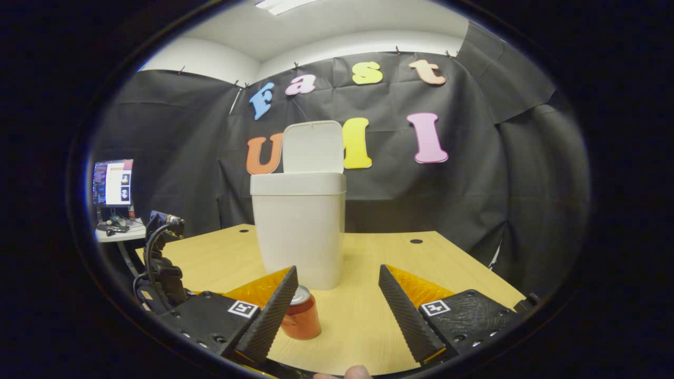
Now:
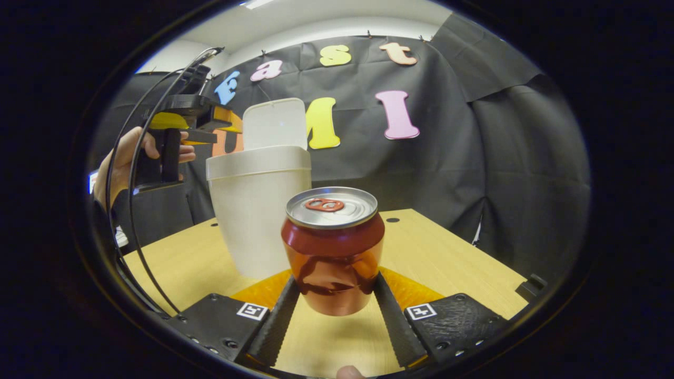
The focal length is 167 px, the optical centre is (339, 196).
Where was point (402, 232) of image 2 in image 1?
[423, 253]
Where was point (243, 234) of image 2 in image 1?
[278, 247]
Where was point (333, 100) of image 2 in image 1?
[366, 120]
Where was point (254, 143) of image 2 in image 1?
[294, 163]
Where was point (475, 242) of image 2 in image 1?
[492, 264]
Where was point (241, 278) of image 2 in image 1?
hidden
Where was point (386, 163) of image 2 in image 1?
[415, 186]
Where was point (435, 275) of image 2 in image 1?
hidden
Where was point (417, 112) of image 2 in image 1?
[446, 136]
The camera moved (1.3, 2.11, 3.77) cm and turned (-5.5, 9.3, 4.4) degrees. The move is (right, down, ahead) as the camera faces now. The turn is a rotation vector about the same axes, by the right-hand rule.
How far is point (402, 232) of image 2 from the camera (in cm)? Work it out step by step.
In image 1: (423, 253)
Lens distortion: too large to triangulate
Estimated depth ≈ 51.8 cm
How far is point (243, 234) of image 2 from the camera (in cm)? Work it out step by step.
In image 1: (278, 247)
Lens distortion: too large to triangulate
Estimated depth ≈ 28.3 cm
